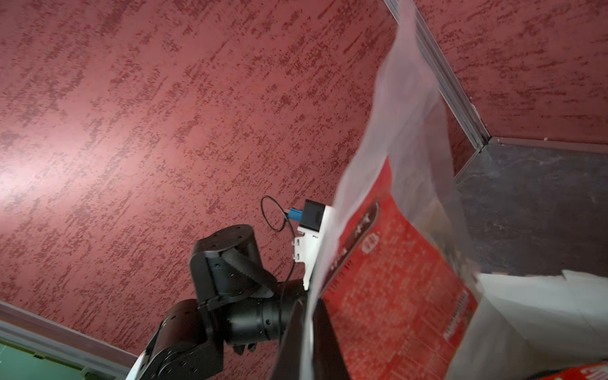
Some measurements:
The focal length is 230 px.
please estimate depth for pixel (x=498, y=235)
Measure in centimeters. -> 47.1 centimeters
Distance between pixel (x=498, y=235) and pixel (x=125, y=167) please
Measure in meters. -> 0.779 meters
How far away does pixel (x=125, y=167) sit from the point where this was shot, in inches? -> 18.4 inches
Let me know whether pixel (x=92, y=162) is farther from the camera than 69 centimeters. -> no
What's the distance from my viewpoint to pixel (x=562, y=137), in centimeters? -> 49.3 centimeters
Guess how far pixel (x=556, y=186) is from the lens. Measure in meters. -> 0.444 meters
